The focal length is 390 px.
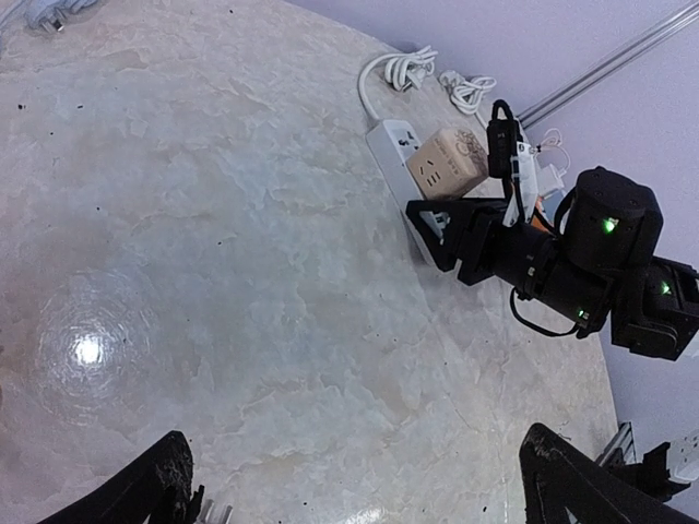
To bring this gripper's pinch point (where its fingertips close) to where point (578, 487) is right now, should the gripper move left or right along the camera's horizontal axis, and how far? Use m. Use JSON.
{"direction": "right", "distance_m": 0.048}

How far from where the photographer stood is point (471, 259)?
312 millimetres

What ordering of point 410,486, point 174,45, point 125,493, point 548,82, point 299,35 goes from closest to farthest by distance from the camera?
point 125,493 → point 410,486 → point 174,45 → point 299,35 → point 548,82

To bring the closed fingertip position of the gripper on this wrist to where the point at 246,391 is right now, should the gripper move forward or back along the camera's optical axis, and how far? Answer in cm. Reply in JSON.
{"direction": "forward", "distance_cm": 14.0}

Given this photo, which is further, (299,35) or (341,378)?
(299,35)

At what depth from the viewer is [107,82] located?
0.24m

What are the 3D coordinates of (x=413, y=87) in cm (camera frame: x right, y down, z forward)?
(9.0, -25.2, 51.4)

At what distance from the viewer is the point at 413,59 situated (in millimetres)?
506

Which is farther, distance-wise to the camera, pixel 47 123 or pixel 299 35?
pixel 299 35

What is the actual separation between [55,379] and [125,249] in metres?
0.09

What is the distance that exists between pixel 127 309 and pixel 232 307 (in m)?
0.07

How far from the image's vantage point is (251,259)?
273mm

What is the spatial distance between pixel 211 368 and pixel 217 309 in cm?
4.0

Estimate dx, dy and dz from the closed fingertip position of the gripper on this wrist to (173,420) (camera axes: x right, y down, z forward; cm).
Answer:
(-10.6, 4.3, 10.5)

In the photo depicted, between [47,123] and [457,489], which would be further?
[457,489]

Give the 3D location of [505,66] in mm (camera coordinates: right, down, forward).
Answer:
(303, -386, 650)

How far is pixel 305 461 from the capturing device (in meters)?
0.24

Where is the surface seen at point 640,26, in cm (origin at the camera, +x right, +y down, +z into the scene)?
(60.8, -49.5, 53.9)

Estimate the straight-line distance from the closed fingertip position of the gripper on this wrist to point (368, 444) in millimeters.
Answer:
197

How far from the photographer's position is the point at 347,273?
1.053ft

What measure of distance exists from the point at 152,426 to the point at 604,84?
0.98 meters

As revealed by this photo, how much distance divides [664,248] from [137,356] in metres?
0.85

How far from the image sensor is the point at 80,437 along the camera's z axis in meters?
0.16

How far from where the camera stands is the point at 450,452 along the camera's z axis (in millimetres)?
313

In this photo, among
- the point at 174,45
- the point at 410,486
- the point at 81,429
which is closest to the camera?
the point at 81,429

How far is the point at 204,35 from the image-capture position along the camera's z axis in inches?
12.79

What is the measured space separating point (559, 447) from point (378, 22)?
23.74 inches
